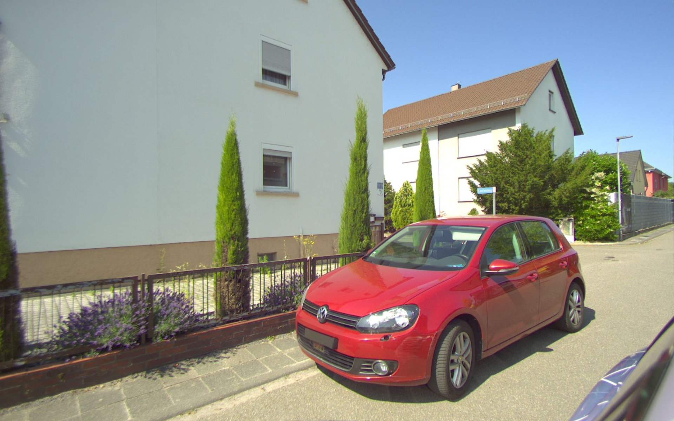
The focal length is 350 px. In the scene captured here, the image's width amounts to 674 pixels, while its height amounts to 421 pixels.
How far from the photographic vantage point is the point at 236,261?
27.6ft

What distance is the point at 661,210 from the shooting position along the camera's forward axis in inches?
1021

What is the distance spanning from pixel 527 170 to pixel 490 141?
504cm

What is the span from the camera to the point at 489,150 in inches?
769

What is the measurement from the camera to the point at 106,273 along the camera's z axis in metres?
6.69

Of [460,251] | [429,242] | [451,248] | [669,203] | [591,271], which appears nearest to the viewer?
[460,251]

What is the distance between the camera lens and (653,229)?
2281 cm

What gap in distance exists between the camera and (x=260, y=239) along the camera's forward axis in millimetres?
8876

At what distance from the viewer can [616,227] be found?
16286 mm

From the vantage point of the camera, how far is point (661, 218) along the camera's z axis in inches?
1020

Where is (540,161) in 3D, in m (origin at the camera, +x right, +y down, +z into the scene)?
(9.58, -2.01, 16.07)

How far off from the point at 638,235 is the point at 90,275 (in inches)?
963

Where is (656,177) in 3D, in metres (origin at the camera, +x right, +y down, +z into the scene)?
(42.08, -3.64, 45.21)

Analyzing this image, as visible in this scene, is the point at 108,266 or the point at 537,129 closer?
the point at 108,266

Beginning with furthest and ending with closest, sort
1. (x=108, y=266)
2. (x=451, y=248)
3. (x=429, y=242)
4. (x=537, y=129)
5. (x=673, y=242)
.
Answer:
(x=537, y=129) > (x=673, y=242) > (x=108, y=266) > (x=451, y=248) > (x=429, y=242)

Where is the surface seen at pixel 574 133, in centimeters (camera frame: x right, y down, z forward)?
(1774, -512, 2558)

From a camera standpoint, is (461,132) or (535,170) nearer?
(535,170)

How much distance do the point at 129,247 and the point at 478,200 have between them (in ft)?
57.7

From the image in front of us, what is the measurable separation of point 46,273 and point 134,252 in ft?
4.58

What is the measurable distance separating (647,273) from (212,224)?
1029cm

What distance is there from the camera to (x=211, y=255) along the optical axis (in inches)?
316

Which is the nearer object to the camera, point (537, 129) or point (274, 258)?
point (274, 258)

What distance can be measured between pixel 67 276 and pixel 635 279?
11465 mm
